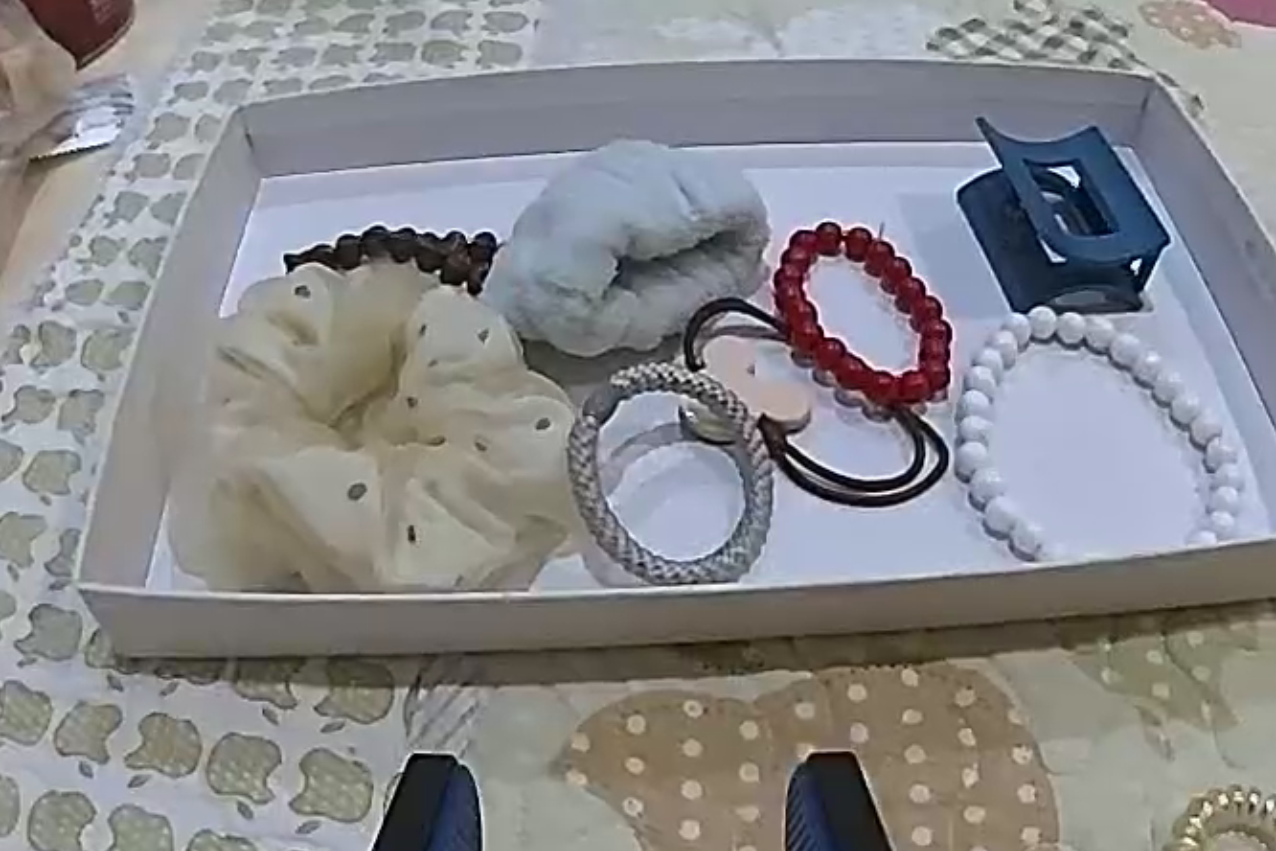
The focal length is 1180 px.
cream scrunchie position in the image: column 370, row 428
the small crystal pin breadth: Not visible.
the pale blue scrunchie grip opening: 5.9 centimeters.
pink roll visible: No.
